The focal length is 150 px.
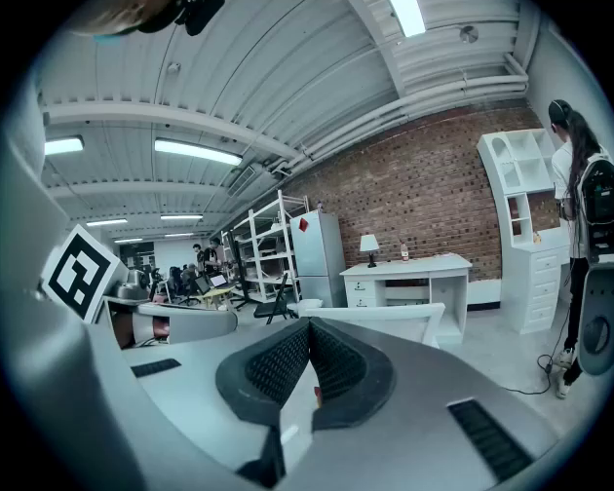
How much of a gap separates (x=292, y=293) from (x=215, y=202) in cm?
373.6

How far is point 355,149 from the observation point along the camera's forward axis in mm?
1970

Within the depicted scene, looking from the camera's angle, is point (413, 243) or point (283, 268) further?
point (283, 268)

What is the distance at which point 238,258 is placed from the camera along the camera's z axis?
312.4cm

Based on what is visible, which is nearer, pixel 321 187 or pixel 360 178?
pixel 360 178

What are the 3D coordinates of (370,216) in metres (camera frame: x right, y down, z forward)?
(0.898, -0.407, 1.943)

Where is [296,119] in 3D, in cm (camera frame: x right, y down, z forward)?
(-15.8, -184.2, 175.1)

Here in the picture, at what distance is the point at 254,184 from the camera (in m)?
2.94

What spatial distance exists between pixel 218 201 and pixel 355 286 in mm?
4428

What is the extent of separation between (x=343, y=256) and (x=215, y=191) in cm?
330.2

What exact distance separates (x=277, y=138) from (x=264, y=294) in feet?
9.32

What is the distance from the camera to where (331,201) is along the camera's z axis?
7.681 ft

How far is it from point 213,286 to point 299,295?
124.0cm

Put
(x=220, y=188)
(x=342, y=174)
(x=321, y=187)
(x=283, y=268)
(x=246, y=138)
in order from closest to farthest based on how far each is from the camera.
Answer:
1. (x=246, y=138)
2. (x=342, y=174)
3. (x=321, y=187)
4. (x=283, y=268)
5. (x=220, y=188)

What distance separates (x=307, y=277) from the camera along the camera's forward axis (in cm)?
200.1

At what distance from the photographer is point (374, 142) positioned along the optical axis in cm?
175.8

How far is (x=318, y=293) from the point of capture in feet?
6.25

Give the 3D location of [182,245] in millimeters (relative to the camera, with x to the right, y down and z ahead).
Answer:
(-4467, 13, 4378)

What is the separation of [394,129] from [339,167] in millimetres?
1002

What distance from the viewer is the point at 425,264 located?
1.16m

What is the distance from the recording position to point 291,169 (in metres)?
2.50

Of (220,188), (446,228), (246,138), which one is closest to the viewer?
(446,228)

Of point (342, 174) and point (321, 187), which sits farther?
point (321, 187)
